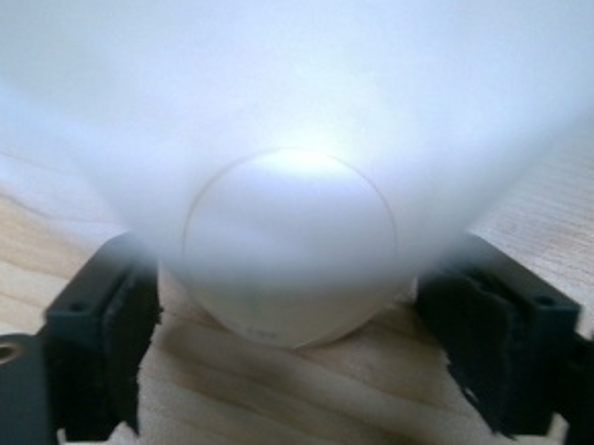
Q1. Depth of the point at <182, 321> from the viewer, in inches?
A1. 4.1 in from the camera.

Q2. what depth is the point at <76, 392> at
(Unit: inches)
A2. 2.5 in from the camera.

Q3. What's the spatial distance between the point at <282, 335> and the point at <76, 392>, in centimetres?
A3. Roughly 4.4 cm.

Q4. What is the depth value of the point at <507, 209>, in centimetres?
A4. Looks like 10.6 cm.

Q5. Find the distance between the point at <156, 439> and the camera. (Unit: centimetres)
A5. Close to 9.5 cm.

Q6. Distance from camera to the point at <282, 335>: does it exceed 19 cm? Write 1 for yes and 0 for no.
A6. 0

